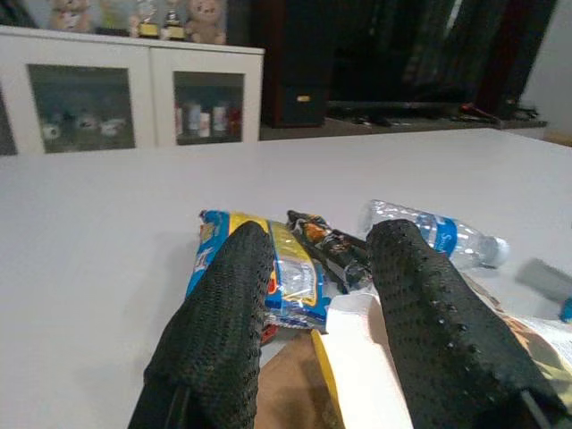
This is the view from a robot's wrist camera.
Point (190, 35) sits 49 inches from the camera.
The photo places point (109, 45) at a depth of 36 inches.
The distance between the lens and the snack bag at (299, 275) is 11 inches.
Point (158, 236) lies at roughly 14 inches from the camera.
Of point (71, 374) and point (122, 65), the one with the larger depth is point (122, 65).
